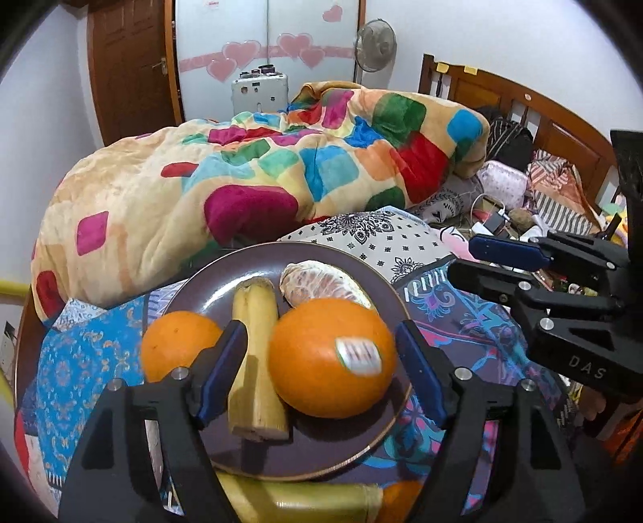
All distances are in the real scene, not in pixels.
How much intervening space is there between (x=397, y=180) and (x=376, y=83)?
1643 mm

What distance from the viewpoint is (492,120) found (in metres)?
0.785

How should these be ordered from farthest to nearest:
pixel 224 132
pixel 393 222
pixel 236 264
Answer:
pixel 224 132
pixel 393 222
pixel 236 264

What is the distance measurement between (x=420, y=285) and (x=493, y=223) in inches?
19.76

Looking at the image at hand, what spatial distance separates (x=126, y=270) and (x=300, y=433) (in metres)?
0.375

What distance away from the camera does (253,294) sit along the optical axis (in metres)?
0.165

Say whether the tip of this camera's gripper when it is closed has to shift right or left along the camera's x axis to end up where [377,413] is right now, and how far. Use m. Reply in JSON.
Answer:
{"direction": "right", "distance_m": 0.033}

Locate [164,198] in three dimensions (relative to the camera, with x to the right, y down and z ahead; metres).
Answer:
(-0.290, -0.112, 0.378)

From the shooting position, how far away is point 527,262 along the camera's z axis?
11.8 cm

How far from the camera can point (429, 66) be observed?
3.562 ft

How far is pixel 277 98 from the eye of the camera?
4.333 feet

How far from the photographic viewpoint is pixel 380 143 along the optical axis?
1.732ft

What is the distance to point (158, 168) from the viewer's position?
0.441 metres

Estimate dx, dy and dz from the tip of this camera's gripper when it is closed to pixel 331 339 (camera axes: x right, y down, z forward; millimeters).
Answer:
(4, 1, -25)

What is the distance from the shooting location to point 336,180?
18.48 inches

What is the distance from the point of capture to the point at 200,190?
347 millimetres

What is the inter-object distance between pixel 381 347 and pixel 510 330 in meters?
0.167

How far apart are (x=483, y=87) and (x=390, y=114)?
897 millimetres

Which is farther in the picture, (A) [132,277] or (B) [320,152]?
(B) [320,152]

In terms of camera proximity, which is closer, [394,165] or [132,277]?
[132,277]

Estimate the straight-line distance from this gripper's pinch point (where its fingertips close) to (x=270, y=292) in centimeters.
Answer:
5.7

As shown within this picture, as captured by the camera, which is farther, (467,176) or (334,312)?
(467,176)

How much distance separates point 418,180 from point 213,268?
0.468 m

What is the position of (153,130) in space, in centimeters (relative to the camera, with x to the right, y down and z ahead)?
(-163.6, -123.9, 172.7)

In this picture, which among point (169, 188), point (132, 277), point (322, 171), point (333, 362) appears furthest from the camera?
point (322, 171)

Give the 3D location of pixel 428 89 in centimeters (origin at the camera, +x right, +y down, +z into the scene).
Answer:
(67.7, -108.8, 120.6)

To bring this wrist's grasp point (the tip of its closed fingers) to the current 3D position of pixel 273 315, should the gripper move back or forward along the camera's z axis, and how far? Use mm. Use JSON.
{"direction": "forward", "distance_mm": 28}
